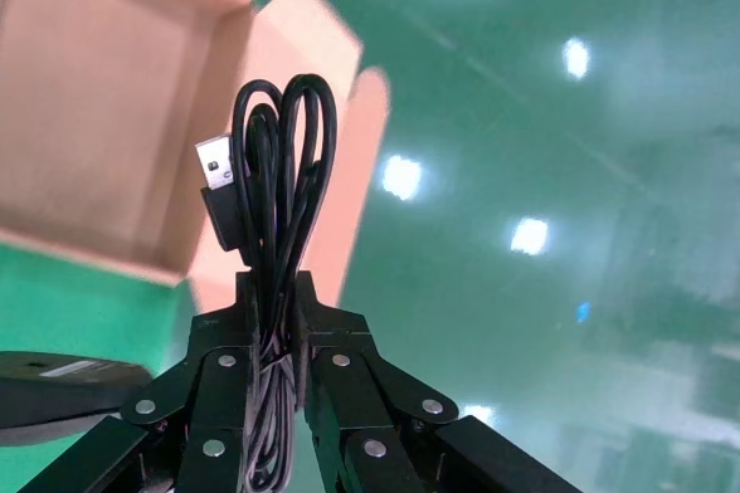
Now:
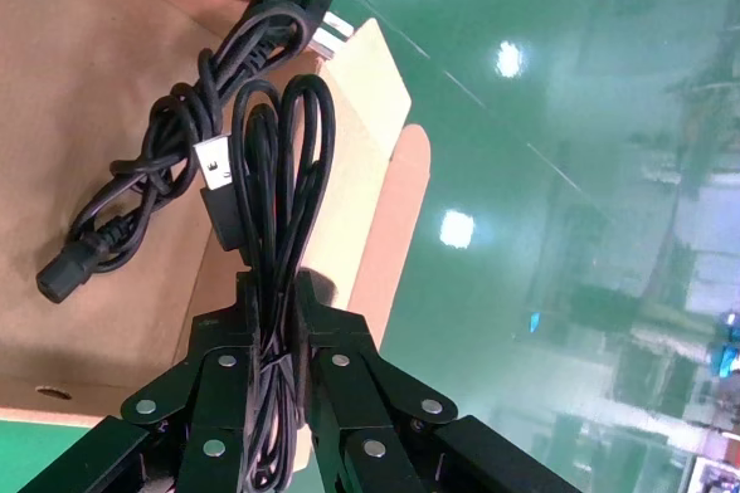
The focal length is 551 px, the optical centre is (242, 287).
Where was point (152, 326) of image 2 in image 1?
[146, 215]
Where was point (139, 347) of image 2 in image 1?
[135, 229]
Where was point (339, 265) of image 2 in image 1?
hidden
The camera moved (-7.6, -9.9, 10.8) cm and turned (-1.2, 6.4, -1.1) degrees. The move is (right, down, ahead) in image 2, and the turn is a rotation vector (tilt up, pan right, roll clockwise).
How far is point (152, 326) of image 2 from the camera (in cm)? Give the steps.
In image 1: (146, 215)
Lens distortion: small
Corrected for the turn = (146, 215) rotated by (1.2, -6.4, 1.1) degrees = (82, 199)
Parallax in y = 199 - 326 = -127 px
Pixels from centre = 199 - 287 = -88 px
Depth = (focal length · move down - pixels from centre · move ahead) / parallax = (551 · (-9.9) - (-88) · 10.8) / (-127) = (-5454.9 - (-950.4)) / (-127) = -4504.5 / (-127) = 35.5 cm
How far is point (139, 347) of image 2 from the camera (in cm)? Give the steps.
In image 1: (135, 229)
Lens distortion: small
Corrected for the turn = (135, 229) rotated by (1.2, -6.4, 1.1) degrees = (70, 213)
Parallax in y = 213 - 347 = -134 px
Pixels from centre = 213 - 287 = -74 px
Depth = (focal length · move down - pixels from centre · move ahead) / parallax = (551 · (-9.9) - (-74) · 10.8) / (-134) = (-5454.9 - (-799.2)) / (-134) = -4655.7 / (-134) = 34.7 cm
